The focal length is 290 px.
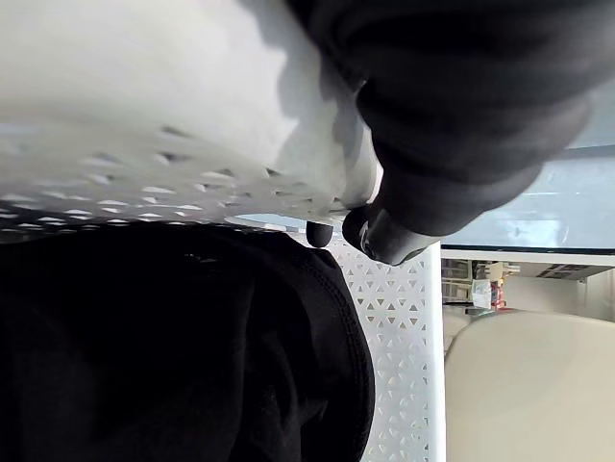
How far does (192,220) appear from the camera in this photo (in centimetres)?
12.4

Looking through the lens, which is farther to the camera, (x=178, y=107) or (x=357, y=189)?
(x=357, y=189)

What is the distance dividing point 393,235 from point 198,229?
0.091 meters

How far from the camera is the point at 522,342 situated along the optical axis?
0.841 ft

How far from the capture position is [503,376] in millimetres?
260

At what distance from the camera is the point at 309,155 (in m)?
0.071

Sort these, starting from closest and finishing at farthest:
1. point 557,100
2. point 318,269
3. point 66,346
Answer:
point 557,100 < point 66,346 < point 318,269

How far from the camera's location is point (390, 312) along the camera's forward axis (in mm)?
227

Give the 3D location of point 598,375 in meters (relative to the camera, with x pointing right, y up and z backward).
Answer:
(0.246, -0.118, -0.249)

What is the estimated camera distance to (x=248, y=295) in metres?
0.123

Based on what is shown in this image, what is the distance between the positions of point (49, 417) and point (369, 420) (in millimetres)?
134

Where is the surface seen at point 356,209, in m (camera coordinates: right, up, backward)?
(0.016, 0.012, -0.113)

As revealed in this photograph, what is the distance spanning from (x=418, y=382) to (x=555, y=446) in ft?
0.488

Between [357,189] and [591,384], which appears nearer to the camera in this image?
[357,189]

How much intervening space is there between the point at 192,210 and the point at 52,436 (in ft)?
0.236

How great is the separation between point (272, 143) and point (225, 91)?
0.050 ft

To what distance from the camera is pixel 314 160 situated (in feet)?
0.240

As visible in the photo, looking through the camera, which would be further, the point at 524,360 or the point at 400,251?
the point at 524,360

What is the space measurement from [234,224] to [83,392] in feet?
0.260

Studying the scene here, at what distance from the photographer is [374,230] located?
0.100 metres

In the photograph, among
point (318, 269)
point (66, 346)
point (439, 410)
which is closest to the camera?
point (66, 346)

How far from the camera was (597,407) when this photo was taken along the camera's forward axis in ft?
0.812

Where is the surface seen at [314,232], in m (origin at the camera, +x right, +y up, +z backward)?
(0.000, 0.004, -0.160)
